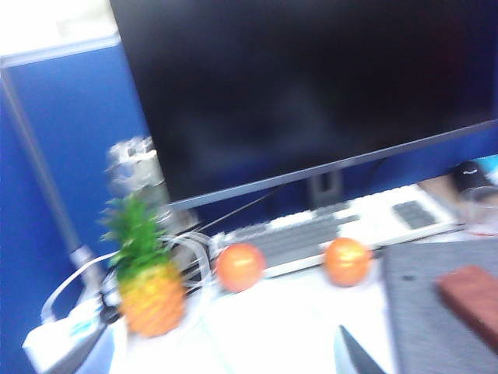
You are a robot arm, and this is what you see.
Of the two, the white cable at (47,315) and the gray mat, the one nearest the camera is the gray mat.
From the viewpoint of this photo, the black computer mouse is seventy-one centimetres away.
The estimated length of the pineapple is twenty-two centimetres.
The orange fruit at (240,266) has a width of eight centimetres.
